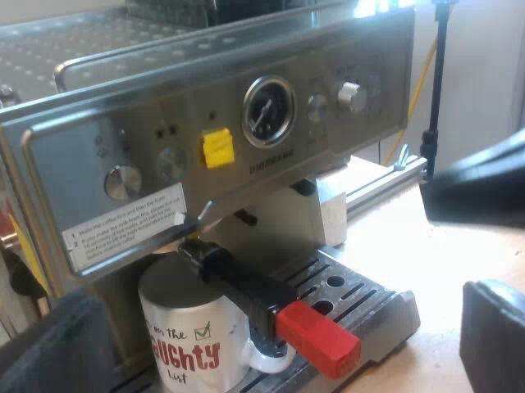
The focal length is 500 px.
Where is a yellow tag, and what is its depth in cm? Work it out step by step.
Position in the image: (217, 147)
Endpoints: (214, 131), (222, 167)
Apparent size = √((222 - 214)² + (167 - 131)²) = 37 px
Physical size ≈ 2.2 cm
Distance from the camera = focal length × physical size / apparent size = 500 × 2.2 / 37 = 29.7 cm
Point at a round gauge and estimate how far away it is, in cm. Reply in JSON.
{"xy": [269, 111], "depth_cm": 31.8}
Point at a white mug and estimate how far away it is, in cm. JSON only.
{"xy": [192, 344], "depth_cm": 36.8}
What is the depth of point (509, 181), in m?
0.224
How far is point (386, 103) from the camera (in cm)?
40.2
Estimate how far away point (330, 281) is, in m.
0.524
